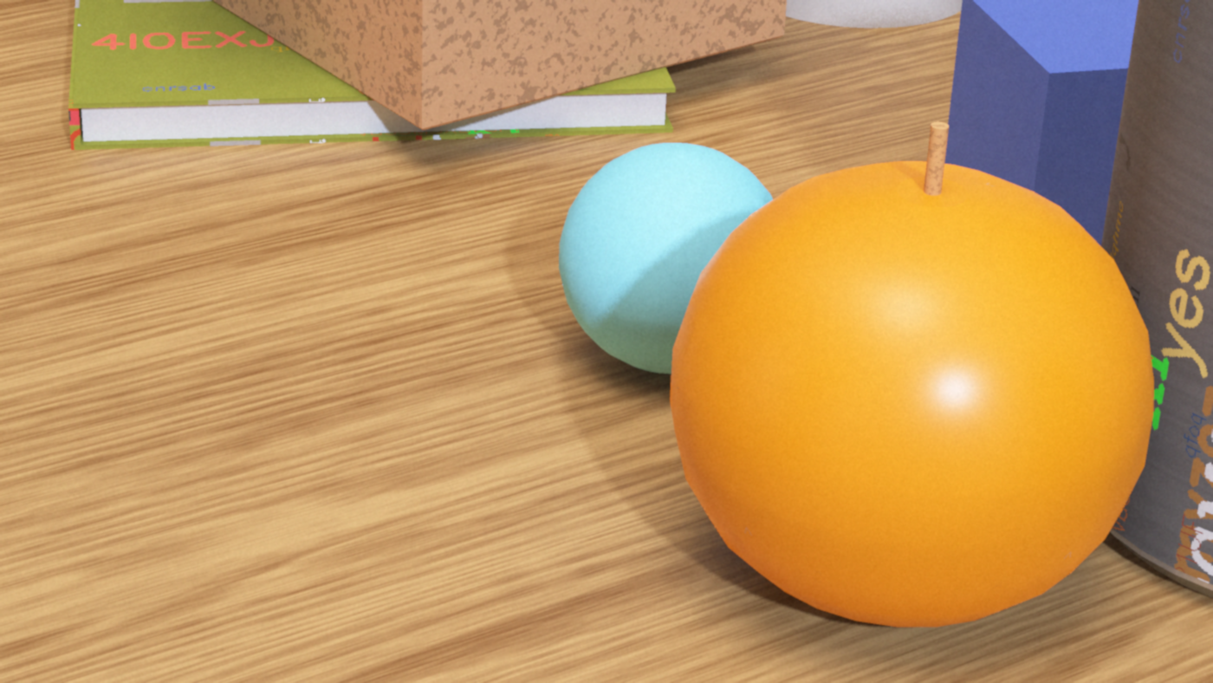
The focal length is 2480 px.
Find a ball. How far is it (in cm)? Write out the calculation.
Location: (650, 243)
Endpoints: (592, 338), (704, 146)
Size in the image = sqrt((704 - 592)^2 + (338 - 146)^2) = 222 px
Real size: about 3.8 cm
Depth = focal length * real size / size in the image = 2480 * 3.8 / 222 = 42.5 cm
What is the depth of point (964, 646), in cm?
36.5
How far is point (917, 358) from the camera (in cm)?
33.1
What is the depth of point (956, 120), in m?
0.496
